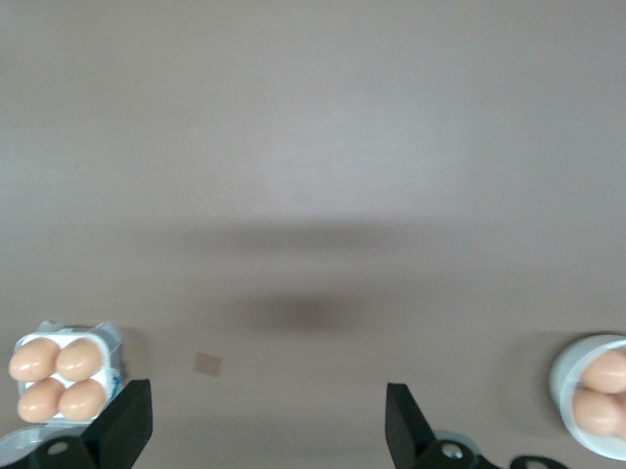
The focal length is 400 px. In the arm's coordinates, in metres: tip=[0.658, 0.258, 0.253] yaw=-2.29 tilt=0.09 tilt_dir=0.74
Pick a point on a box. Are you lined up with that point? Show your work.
Box: pixel (110, 352)
Spot straight below the gripper: (308, 276)
Offset right in the image ~ -0.211 m
Offset up in the image ~ -0.077 m
Image right, in the arm's axes = (cos(yaw), sin(yaw)) = (cos(-2.29), sin(-2.29)) = (-0.659, -0.752)
Image up, in the arm's axes = (-sin(yaw), cos(yaw)) = (0.752, -0.659)
Move = offset right * image right + offset up * image up = -0.211 * (-0.659, -0.752) + (-0.077) * (0.752, -0.659) = (0.081, 0.209) m
Goal = tip + move = (0.658, 0.258) + (0.081, 0.209) = (0.739, 0.467) m
Length of the move = sqrt(0.081**2 + 0.209**2) = 0.224 m
Lined up (within 0.02 m)? 0.224 >= 0.02, so no
